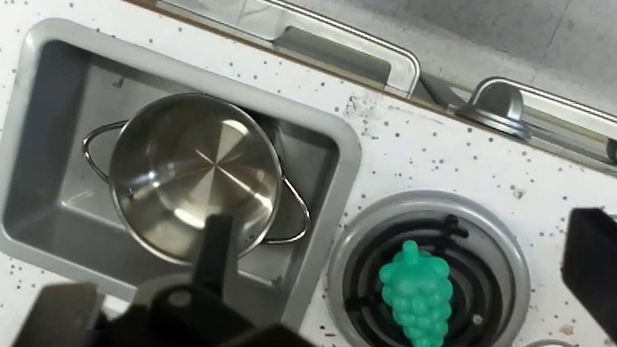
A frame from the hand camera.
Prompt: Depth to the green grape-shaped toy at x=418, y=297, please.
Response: It's 40.1 cm away.

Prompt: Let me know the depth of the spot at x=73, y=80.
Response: It's about 48.9 cm away.

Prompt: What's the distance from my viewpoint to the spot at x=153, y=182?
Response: The camera is 48.5 cm from the spot at x=153, y=182.

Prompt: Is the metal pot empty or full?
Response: Empty

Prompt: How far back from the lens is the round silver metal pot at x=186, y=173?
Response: I'd say 48.7 cm.

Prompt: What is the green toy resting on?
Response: The green toy is on the black coil of the stove burner.

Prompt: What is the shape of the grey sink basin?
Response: Rectangular with rounded corners

